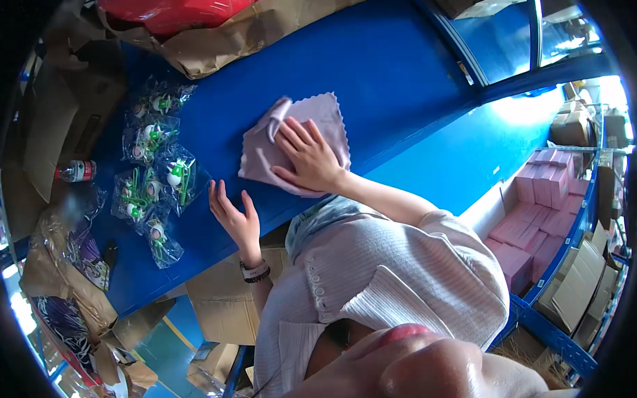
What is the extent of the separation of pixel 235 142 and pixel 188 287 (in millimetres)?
704

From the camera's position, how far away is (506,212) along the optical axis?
1.581 m

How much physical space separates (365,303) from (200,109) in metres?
0.473

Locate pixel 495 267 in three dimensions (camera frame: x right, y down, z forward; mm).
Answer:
(195, 75, 162)

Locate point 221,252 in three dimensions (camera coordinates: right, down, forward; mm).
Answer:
(-206, 114, 406)

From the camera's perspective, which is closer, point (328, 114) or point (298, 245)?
point (328, 114)

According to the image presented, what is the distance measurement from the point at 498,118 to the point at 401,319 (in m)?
2.572

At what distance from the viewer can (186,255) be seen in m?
0.406

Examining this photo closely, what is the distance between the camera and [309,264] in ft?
0.890

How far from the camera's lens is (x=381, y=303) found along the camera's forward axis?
17.7 centimetres

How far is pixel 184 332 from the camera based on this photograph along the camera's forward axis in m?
1.456

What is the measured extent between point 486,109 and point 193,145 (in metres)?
2.515

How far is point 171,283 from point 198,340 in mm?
1860

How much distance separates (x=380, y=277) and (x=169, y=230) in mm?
452

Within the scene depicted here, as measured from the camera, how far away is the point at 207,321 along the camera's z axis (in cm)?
74.1

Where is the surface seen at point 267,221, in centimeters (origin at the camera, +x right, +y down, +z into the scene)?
(-10.1, 4.4, 41.2)

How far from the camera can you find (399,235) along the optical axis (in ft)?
0.782

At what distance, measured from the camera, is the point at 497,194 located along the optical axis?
1550 millimetres

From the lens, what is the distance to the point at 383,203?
0.344 meters
